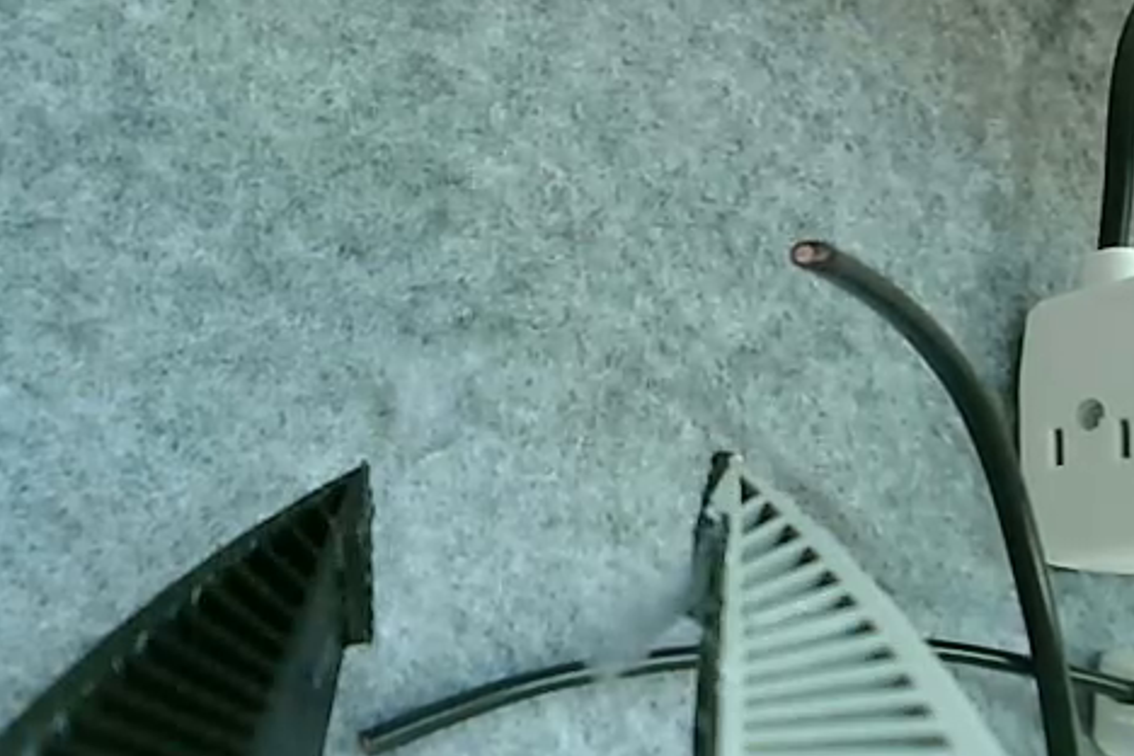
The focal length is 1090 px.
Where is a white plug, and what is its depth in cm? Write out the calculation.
Pixel: (1120, 350)
Edges: (1115, 248), (1115, 570)
Span in the image = 570 - 248 = 322 px
Real span ≈ 5.6 cm
Distance = focal length * real span / span in the image = 1090 * 5.6 / 322 = 19.0 cm
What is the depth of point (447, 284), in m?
0.163
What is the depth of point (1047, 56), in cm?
22.6
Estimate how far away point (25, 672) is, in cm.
13.2
